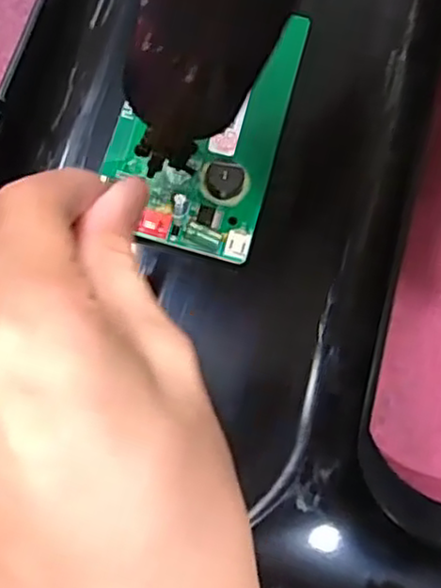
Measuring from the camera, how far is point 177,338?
16.7cm

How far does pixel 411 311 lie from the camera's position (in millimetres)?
255

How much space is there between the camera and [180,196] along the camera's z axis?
241 mm

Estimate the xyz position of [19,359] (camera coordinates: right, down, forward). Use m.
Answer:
(-0.036, 0.011, 0.117)

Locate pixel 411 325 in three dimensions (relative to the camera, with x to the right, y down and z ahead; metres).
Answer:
(0.066, 0.010, 0.253)

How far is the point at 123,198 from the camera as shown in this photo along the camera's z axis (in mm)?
183

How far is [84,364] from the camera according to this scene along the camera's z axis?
12.3cm

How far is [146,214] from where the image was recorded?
0.237 metres

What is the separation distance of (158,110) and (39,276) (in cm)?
10.7

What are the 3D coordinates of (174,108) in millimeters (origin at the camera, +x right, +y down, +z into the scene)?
(-16, -61, 217)

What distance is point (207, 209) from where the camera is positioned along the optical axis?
9.64 inches

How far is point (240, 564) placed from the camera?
153 millimetres

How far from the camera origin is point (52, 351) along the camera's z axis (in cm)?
12.0

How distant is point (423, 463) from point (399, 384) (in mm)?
26

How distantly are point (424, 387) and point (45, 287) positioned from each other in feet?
0.530
